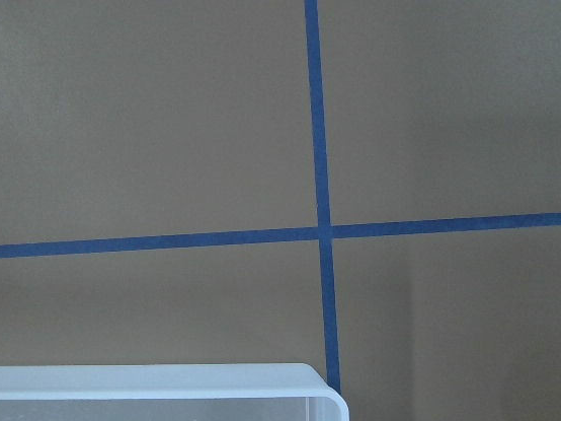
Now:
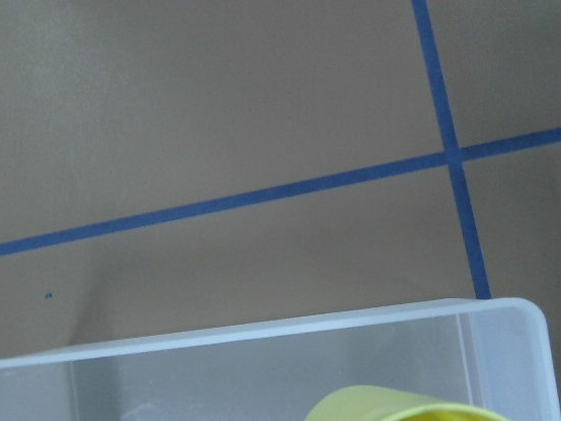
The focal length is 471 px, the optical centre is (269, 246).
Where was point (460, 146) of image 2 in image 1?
[332, 224]
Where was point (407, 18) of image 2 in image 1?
[301, 98]
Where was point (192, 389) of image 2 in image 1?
[54, 419]
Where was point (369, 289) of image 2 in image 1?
[233, 344]
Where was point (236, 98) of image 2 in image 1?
[133, 146]
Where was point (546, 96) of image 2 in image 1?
[412, 191]
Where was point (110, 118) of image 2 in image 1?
[6, 144]
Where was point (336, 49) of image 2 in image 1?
[233, 115]
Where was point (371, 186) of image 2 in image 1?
[248, 249]
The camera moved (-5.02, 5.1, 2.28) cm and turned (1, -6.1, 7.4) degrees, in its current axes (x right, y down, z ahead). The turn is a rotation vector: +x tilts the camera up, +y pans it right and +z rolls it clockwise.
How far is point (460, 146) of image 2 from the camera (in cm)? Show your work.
Same point in image 1: (332, 224)
Lens distortion: small
Corrected for the turn = (332, 224) rotated by (-1, 6.1, -7.4) degrees = (381, 221)
Shift in x = 381 - 460 = -79 px
Pixels from centre = 381 - 269 = 112 px
Depth = (focal length * move right - pixels from centre * move ahead) / shift = (471 * (-5.02) - 112 * 2.28) / (-79) = (-2364.42 - 255.36) / (-79) = -2619.78 / (-79) = 33.2 cm
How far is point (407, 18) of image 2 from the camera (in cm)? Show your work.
Same point in image 1: (301, 98)
Lens distortion: small
Corrected for the turn = (301, 98) rotated by (-1, 6.1, -7.4) degrees = (332, 99)
Shift in y = 99 - 18 = 81 px
Pixels from centre = 99 - 246 = -147 px
Depth = (focal length * move down - pixels from centre * move ahead) / shift = (471 * 5.1 - (-147) * 2.28) / 81 = (2402.1 - (-335.16)) / 81 = 2737.26 / 81 = 33.8 cm
